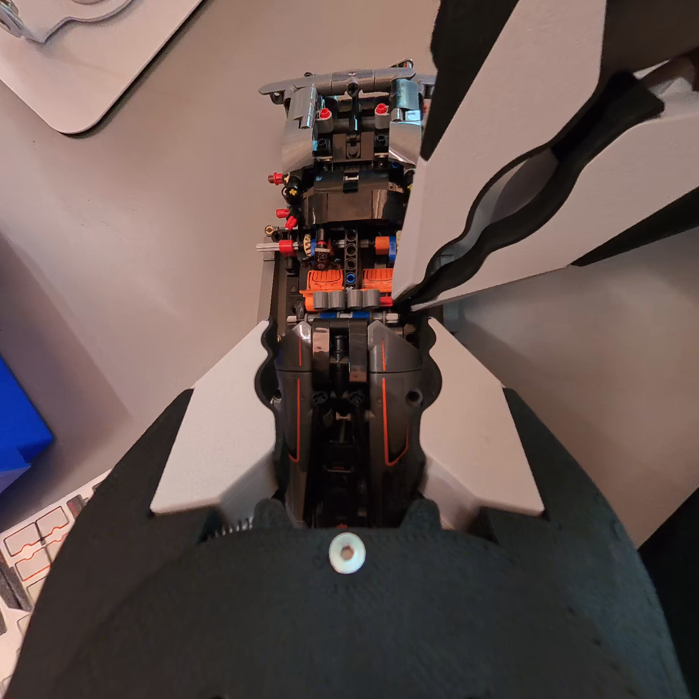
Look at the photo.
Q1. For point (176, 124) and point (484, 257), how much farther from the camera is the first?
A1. 11.6 cm

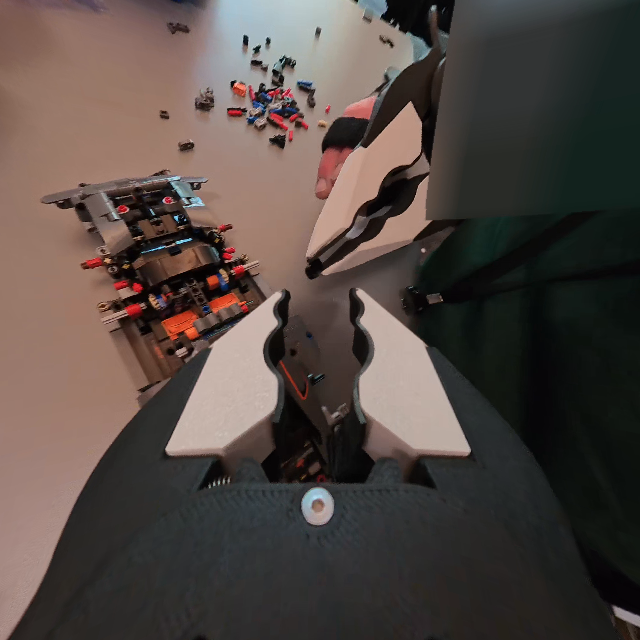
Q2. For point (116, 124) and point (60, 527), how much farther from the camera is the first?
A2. 10.4 cm

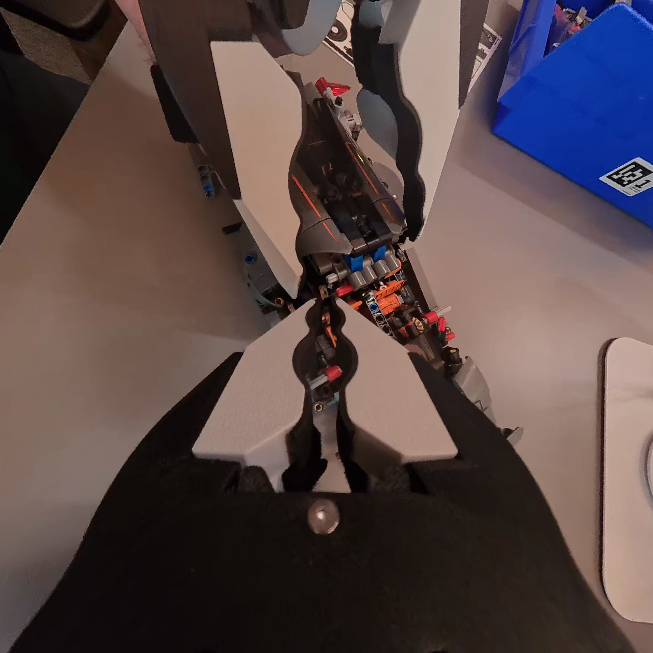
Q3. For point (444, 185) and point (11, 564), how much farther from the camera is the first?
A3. 10.5 cm

